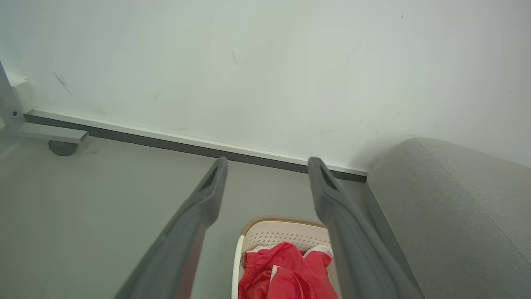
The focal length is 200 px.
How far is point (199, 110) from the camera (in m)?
0.641
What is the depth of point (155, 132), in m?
0.670
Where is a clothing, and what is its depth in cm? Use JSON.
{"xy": [286, 274], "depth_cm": 44.2}
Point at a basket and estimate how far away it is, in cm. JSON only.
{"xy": [270, 229], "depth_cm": 48.4}
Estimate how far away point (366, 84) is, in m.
0.634
